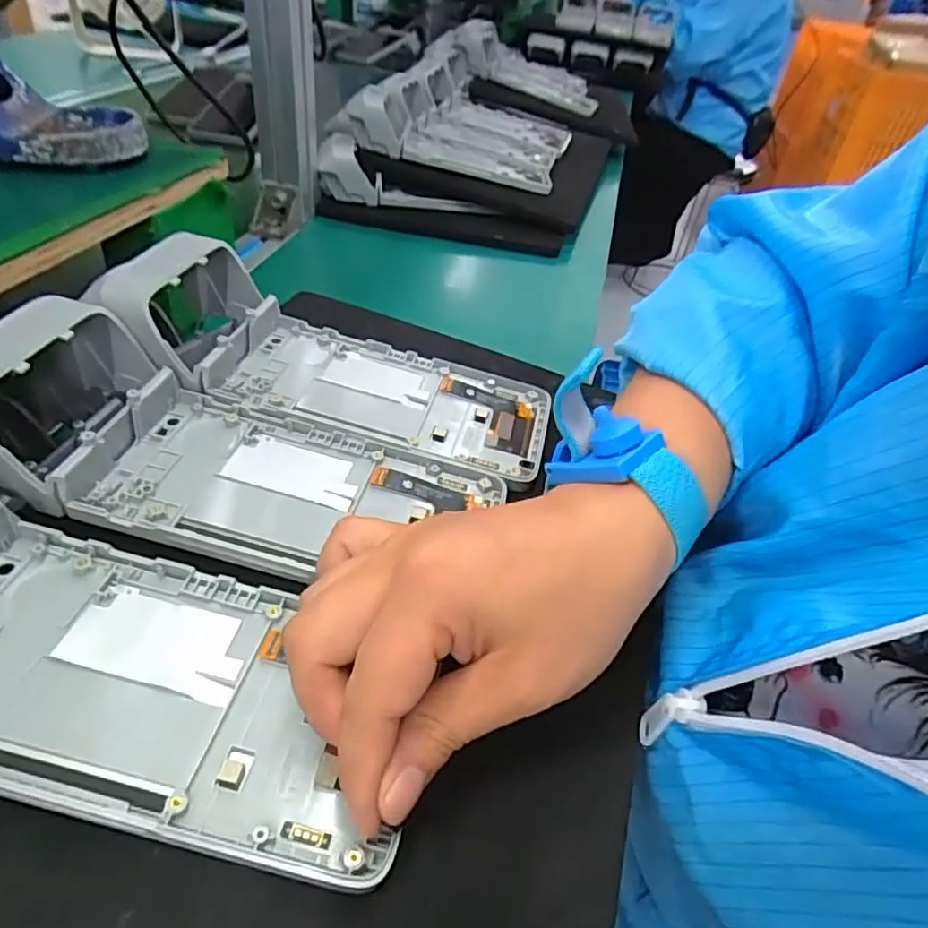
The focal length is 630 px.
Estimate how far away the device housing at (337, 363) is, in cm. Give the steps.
Edges: (108, 271), (539, 470)
Actual size ~ 24.2 cm
Size in pixels = sqrt((539 - 108)**2 + (470 - 271)**2) = 475 px
Depth = focal length * actual size / size in pixels = 630 * 24.2 / 475 = 32.1 cm
